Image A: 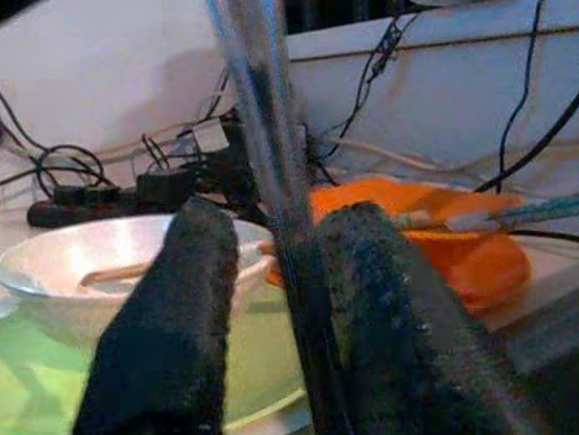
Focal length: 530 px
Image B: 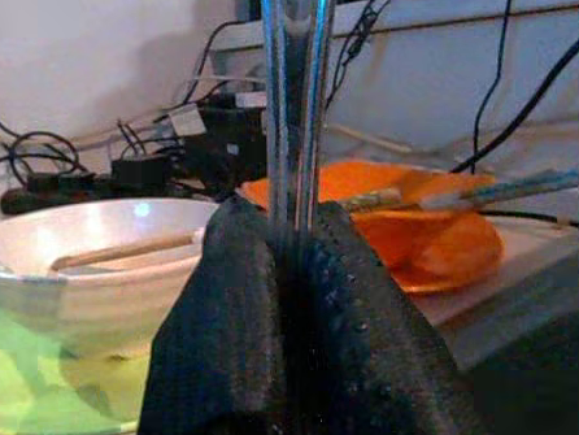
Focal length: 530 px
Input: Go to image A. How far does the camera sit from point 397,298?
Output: 72 mm.
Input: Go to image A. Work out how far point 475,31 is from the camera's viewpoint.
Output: 535 mm.
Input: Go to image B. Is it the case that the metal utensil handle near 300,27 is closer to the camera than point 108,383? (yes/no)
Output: Yes.
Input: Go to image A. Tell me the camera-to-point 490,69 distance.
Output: 528 mm.
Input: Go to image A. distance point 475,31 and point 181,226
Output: 527 mm.
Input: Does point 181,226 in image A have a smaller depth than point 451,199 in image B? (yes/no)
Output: Yes.
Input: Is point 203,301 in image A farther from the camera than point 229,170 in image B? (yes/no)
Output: No.
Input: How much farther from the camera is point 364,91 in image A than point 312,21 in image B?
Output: 610 mm.
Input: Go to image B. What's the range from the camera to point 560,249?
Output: 444 mm.
